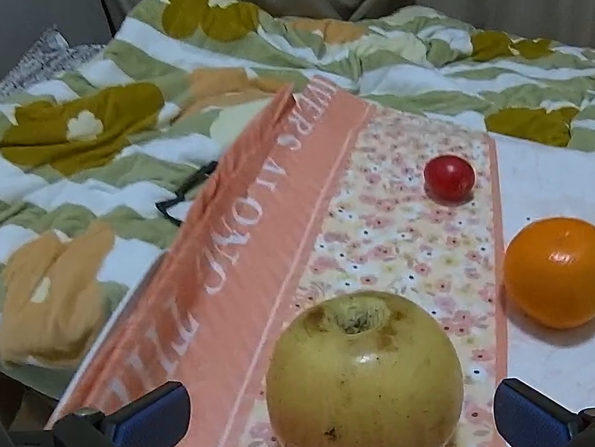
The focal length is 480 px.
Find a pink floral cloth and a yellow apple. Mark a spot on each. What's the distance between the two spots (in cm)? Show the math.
Pink floral cloth: pixel (408, 227), depth ~ 28.9 cm
Yellow apple: pixel (364, 386), depth ~ 14.5 cm
Offset across the image ~ 7.1 cm
Depth offset = 28.9 - 14.5 = 14.4 cm
Straight-line distance = sqrt(offset across the image**2 + depth offset**2) = sqrt(7.1**2 + 14.4**2) = 16.1 cm
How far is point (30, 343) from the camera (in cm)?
52.4
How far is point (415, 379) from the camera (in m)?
0.148
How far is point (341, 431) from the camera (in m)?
0.145
